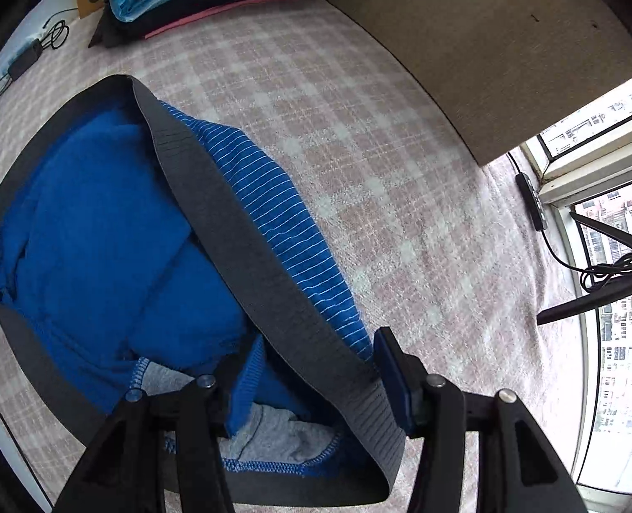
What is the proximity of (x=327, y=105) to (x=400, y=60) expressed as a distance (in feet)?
0.429

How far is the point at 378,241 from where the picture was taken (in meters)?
0.161

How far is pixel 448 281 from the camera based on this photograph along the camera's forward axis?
16.9 cm

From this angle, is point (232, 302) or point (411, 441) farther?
point (411, 441)

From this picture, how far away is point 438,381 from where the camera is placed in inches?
2.83

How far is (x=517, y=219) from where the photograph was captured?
0.207 metres

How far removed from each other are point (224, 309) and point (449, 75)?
0.271 metres

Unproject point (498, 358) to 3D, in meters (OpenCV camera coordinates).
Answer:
(0.159, 0.088, 0.171)

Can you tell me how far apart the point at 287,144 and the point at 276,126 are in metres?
0.017

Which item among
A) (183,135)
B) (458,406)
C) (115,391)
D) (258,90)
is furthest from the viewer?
(258,90)

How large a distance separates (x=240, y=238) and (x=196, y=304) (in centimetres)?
3.9

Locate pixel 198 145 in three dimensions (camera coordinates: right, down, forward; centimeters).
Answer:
(-6.7, -6.3, 12.6)

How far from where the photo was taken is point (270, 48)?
0.577 ft

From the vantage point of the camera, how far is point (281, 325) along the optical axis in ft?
0.385

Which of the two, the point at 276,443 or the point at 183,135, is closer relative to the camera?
the point at 276,443

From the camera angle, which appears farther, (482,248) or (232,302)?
(482,248)

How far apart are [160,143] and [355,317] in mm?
143

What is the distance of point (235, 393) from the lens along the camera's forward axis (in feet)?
0.236

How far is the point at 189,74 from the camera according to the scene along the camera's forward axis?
0.154m

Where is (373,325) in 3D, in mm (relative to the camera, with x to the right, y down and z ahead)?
(35, 41, 150)

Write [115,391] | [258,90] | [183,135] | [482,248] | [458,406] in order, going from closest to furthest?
1. [458,406]
2. [115,391]
3. [183,135]
4. [258,90]
5. [482,248]

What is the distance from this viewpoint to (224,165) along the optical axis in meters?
0.131

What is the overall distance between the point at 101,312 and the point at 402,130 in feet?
0.775
